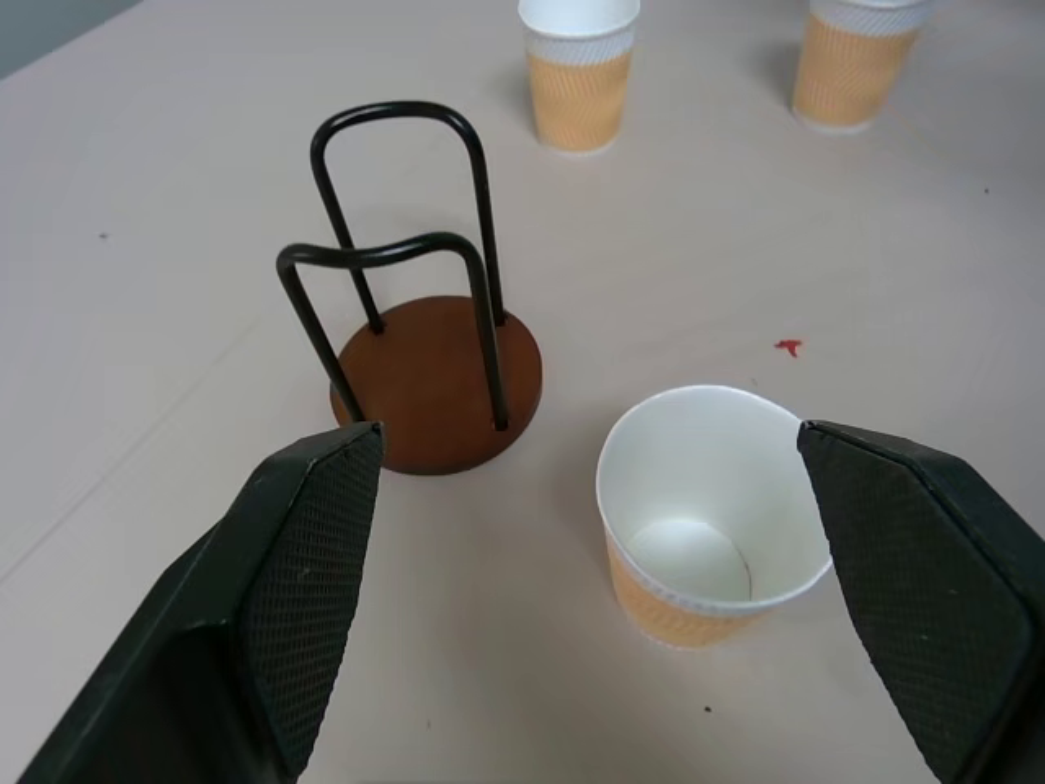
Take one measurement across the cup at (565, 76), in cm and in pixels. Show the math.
Actual span ≈ 5.9 cm
Edges: (529, 76), (627, 76)
Span in pixels = 627 - 529 = 98 px
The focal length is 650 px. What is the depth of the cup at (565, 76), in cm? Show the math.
Distance from the camera = focal length * actual span / span in pixels = 650 * 5.9 / 98 = 39.1 cm
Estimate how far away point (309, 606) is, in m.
0.073
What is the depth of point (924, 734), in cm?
7.2
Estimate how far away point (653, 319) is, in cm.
34.0
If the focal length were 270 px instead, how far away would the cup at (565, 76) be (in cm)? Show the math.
Distance from the camera = focal length * actual span / span in pixels = 270 * 5.9 / 98 = 16.3 cm
